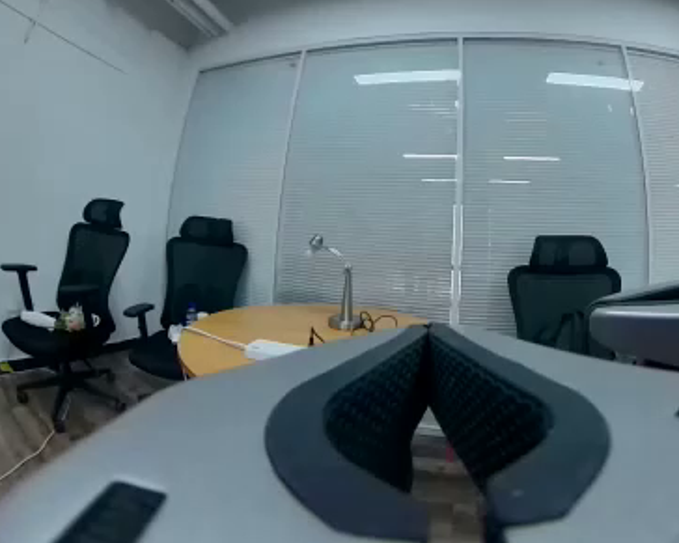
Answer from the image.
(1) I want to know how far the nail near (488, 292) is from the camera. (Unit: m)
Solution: No nail in view.
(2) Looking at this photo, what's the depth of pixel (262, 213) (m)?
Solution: 1.84
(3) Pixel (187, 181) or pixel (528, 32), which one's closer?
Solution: pixel (528, 32)
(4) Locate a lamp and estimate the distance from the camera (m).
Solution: (346, 299), 1.23 metres
